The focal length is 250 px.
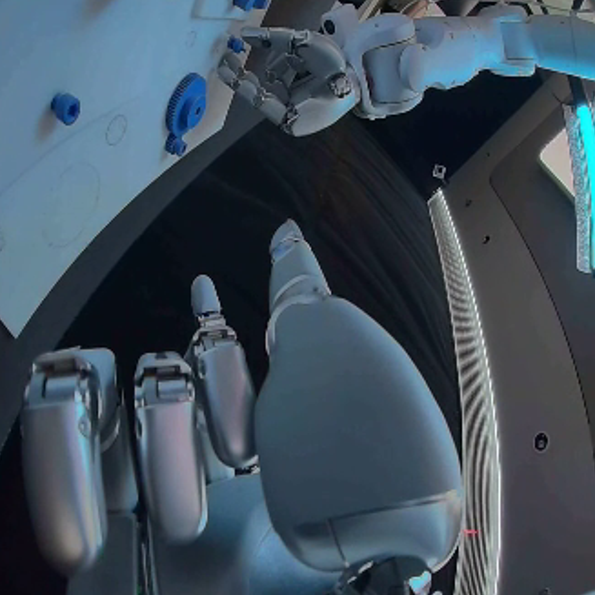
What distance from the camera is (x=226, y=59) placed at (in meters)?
0.242

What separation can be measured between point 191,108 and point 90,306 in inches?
9.13

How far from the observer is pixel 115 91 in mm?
129

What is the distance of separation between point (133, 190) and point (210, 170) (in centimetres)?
26.9

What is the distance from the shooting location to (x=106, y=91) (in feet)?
0.396

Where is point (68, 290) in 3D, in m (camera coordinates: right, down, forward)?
(-0.249, -0.013, 0.194)

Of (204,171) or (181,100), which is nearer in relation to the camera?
(181,100)

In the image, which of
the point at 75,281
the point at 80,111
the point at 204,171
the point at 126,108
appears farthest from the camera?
the point at 204,171

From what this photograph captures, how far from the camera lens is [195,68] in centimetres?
20.8

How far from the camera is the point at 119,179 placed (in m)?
0.193

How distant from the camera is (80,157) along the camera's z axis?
12.9 cm

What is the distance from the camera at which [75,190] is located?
140mm

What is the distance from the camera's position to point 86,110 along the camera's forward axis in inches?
4.41

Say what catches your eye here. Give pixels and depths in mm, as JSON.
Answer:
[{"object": "blue gear", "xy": [184, 100], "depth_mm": 212}]

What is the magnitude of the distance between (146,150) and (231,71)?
4.91 inches

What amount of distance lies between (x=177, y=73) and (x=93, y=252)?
0.188 m

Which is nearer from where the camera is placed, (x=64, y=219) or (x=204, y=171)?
(x=64, y=219)

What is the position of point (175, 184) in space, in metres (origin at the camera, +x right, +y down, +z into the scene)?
(-0.204, -0.160, 0.372)
